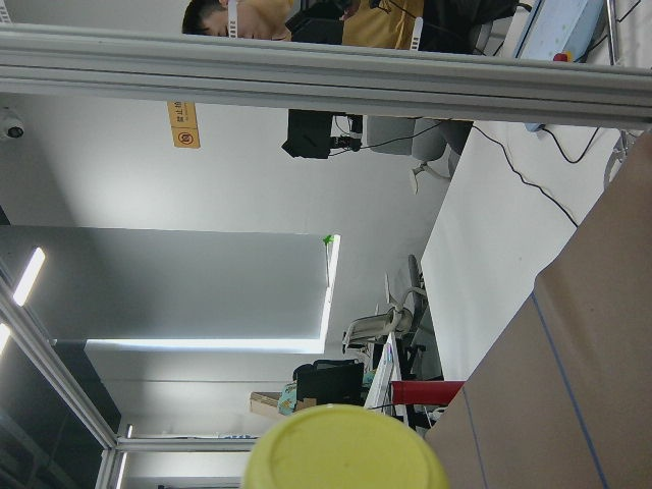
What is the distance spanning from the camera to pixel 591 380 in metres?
0.669

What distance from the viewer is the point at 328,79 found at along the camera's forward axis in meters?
0.480

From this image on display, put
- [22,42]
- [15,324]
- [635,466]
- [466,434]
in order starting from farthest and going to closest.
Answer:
1. [466,434]
2. [15,324]
3. [635,466]
4. [22,42]

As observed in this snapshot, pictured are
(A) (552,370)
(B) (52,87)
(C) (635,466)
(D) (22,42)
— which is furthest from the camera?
(A) (552,370)

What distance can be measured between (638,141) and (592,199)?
0.900 feet

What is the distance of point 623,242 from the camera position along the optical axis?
24.16 inches

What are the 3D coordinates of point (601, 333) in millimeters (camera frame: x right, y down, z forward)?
(381, 126, 652)

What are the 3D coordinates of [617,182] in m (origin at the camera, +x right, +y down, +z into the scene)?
(0.387, -0.080, 0.625)

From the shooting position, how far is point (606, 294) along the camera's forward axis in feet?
2.108

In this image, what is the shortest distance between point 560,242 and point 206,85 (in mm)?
761

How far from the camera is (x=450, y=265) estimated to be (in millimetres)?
1537

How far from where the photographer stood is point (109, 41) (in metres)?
0.436

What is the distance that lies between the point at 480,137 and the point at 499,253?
354 mm

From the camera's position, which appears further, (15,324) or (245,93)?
(15,324)

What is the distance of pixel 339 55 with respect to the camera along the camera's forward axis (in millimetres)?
469

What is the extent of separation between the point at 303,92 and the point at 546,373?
0.617 meters

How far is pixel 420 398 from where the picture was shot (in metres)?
1.333

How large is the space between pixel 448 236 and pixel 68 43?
4.308 ft

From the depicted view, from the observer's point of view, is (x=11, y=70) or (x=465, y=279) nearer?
(x=11, y=70)

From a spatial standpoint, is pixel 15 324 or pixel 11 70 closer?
pixel 11 70

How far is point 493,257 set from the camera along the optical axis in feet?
4.021

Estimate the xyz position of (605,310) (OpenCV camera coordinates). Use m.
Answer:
(0.381, 0.092, 0.644)

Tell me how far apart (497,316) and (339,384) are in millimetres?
1215
